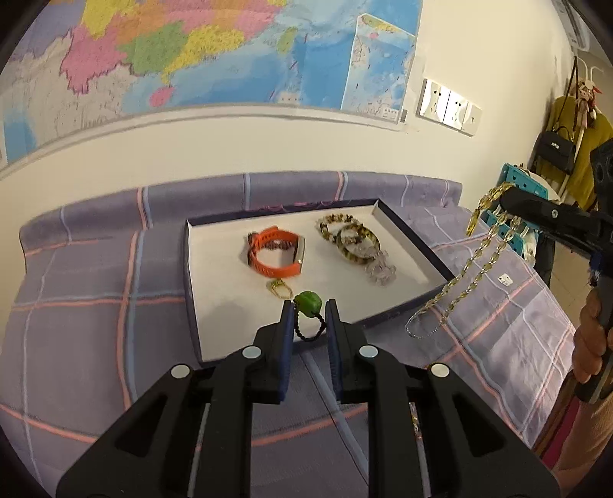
Quick one: depth of the spot at (348,219)?
=> About 35.3 cm.
Is the spot at (154,335) or the spot at (171,300) the nearer one?
=> The spot at (154,335) is closer to the camera.
Tell me the distance between the camera and the spot at (368,93).
=> Around 33.1 cm.
camera-to-spot at (352,229) minus camera-to-spot at (112,328)?
=> It's 16.4 cm deeper.
How far off is the spot at (215,241) from whoever took this picture?
=> It's about 28.0 cm away.
Work out how far the spot at (215,241) is from the spot at (348,219).
=> That's roughly 19.6 cm.
Measure the straight-line distance from the spot at (112,328) to the spot at (171,300).
=> Somewhere around 7.4 cm.
